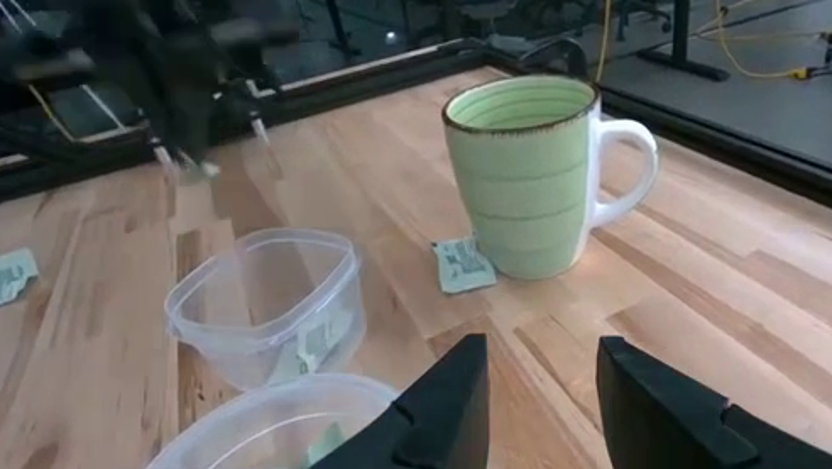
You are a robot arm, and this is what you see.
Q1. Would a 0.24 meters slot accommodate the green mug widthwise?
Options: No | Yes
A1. Yes

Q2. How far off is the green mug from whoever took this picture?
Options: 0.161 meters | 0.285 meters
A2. 0.285 meters

